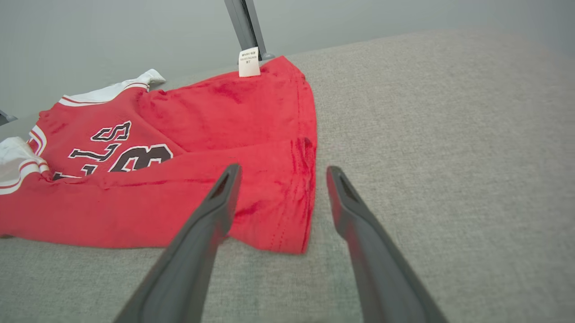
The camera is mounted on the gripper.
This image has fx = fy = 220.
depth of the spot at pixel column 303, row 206 13.9 centimeters
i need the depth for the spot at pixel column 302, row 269 13.1 centimeters
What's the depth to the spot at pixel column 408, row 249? 12.8 centimeters
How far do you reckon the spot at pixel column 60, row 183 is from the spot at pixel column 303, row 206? 23.4 centimeters
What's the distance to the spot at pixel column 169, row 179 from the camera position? 17.2 centimeters
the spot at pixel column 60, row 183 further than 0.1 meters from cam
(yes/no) yes
